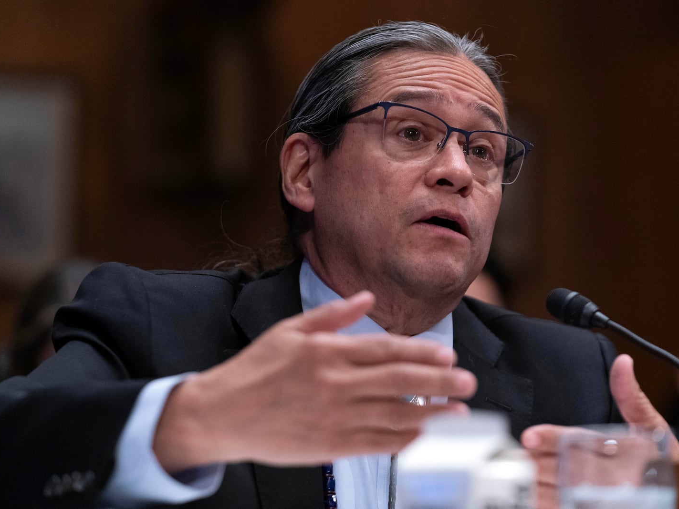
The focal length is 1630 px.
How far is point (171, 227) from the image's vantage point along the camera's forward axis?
9.21 meters

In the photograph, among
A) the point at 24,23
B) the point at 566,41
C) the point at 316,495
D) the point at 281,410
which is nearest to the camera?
the point at 281,410

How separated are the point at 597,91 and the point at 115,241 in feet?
11.2

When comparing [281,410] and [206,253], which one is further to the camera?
[206,253]

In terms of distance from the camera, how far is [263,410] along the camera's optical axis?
1.92m

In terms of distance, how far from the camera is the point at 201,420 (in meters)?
2.01

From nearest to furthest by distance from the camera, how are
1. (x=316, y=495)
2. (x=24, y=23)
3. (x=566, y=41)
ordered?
(x=316, y=495) → (x=24, y=23) → (x=566, y=41)

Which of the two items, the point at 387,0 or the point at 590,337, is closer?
the point at 590,337

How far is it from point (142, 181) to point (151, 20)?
2.98 feet

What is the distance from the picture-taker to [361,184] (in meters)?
3.50

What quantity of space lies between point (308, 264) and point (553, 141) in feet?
22.3

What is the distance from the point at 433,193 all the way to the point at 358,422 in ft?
4.97

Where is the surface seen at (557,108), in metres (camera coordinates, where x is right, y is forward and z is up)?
(1.41, 10.52, 0.94)

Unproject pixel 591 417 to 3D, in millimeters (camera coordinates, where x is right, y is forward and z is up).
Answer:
(601, 3875, -389)

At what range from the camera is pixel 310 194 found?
384cm

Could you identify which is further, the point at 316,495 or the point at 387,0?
the point at 387,0

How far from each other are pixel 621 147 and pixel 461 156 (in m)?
7.21

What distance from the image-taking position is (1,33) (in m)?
8.89

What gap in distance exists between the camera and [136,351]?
10.0 feet

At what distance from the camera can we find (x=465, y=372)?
1906 mm

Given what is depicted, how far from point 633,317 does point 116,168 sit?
11.5 feet

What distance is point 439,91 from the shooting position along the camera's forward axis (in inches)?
140

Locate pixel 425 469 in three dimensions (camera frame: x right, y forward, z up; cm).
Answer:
(10, 188, -25)
